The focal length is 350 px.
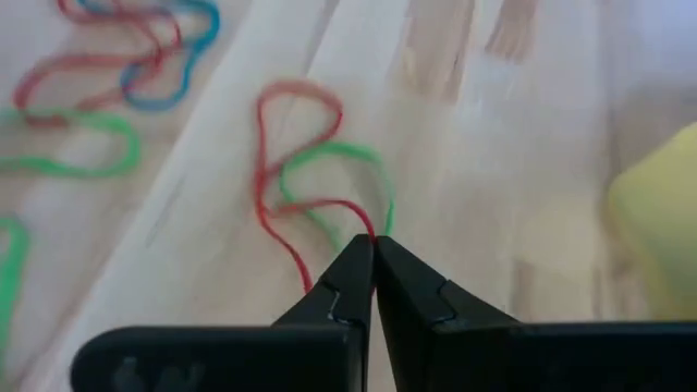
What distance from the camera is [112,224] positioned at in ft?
0.503

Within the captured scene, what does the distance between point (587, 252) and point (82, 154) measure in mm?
254

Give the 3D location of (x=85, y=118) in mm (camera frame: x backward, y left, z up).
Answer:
(-169, 125, 36)

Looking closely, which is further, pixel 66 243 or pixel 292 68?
pixel 292 68

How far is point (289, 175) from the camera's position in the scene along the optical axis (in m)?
0.174

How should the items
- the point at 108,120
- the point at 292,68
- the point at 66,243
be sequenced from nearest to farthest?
the point at 66,243, the point at 108,120, the point at 292,68

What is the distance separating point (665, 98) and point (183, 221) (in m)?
0.307

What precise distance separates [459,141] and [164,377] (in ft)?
0.614

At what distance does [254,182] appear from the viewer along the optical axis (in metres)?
0.170

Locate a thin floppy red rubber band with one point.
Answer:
(260, 179)

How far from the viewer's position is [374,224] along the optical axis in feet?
0.562

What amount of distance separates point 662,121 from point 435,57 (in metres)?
0.155

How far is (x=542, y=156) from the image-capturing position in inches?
7.96

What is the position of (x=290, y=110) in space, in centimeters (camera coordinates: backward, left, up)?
(-18.8, 2.9, 4.4)

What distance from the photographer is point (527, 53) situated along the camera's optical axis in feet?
0.758

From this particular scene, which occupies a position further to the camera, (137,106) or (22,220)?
(137,106)

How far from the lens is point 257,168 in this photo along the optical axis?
0.173m

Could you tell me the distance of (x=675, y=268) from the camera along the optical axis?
0.162 meters
